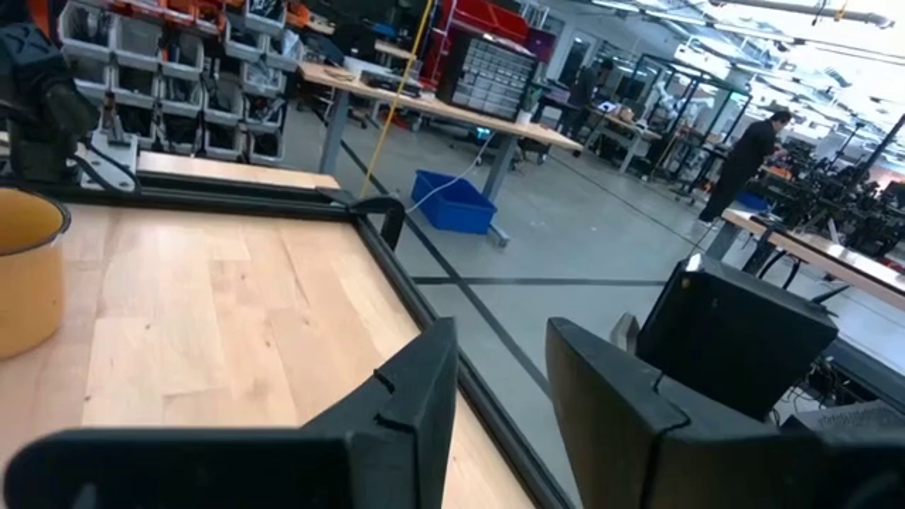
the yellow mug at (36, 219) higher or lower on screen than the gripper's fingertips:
higher
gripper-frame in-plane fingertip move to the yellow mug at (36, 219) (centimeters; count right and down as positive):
-33.8, 4.1
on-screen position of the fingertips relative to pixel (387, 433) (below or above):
above
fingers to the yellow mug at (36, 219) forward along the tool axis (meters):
0.245
